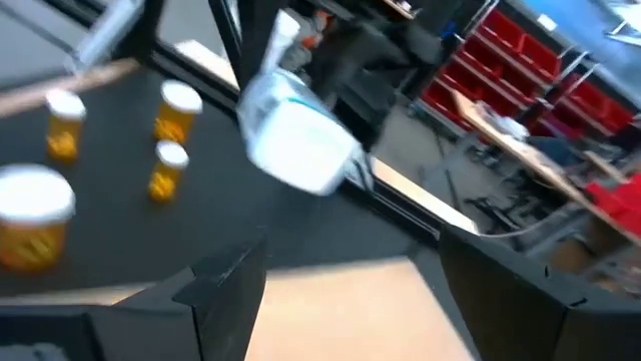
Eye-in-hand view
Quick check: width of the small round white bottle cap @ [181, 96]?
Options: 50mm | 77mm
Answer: 50mm
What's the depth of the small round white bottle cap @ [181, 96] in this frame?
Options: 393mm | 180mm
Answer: 393mm
